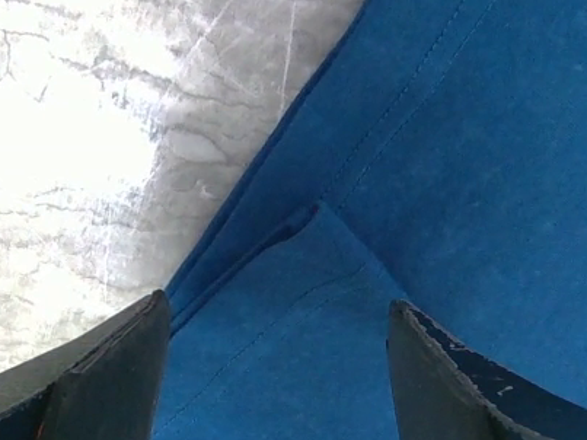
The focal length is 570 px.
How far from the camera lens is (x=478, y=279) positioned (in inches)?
6.86

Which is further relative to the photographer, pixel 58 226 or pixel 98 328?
pixel 58 226

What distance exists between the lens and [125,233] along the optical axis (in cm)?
16.5

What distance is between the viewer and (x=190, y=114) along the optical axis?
5.98 inches

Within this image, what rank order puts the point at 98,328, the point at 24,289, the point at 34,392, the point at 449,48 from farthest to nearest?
the point at 24,289, the point at 449,48, the point at 98,328, the point at 34,392

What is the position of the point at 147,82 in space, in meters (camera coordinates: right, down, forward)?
(-0.037, -0.035, 0.148)

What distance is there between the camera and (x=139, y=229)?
0.165 meters

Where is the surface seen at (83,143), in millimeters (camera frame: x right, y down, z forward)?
(-56, -20, 154)

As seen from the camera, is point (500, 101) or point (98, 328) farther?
point (500, 101)

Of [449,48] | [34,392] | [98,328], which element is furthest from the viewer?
[449,48]

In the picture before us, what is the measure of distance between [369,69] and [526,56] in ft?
0.134

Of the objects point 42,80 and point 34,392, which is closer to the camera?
point 34,392

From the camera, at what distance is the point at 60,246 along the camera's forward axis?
6.55 inches

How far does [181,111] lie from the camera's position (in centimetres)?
15.1

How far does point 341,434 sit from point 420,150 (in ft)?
0.337

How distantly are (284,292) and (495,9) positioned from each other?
0.095m

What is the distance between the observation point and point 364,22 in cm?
14.2

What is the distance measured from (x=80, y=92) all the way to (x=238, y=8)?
4.6 cm

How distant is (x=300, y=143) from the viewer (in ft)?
0.503

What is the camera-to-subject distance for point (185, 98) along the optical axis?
0.150m

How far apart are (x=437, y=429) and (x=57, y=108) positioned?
0.396 feet

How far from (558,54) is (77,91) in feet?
0.407

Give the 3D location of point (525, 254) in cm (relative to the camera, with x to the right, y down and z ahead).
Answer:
(7.0, 1.0, 17.1)
